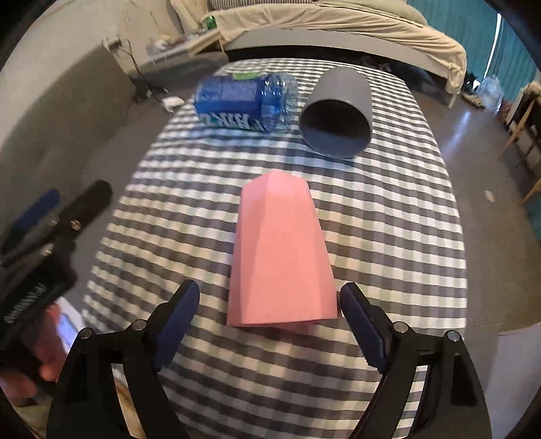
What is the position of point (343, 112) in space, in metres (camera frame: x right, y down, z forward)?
(0.085, -0.134, 0.207)

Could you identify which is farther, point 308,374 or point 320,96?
point 320,96

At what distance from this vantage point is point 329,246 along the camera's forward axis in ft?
0.531

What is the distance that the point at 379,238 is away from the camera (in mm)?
158

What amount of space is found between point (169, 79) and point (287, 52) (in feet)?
4.217

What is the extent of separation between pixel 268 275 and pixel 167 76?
1048 mm

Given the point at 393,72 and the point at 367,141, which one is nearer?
the point at 367,141

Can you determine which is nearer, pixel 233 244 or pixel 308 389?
pixel 308 389

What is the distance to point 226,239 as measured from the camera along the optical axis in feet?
0.573

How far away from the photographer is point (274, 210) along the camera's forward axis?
119mm

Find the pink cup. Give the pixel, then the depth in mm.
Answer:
[281, 257], 105 mm

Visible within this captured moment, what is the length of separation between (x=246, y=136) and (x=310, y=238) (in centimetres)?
16.7

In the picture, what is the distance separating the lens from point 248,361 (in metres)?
0.130

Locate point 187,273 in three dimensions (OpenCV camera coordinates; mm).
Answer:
(-71, 39, 165)

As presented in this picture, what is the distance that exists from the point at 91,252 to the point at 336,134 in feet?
1.543

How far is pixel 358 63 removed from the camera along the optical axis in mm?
1212

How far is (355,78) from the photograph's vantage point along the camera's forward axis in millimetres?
167

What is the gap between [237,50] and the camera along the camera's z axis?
1.261 m
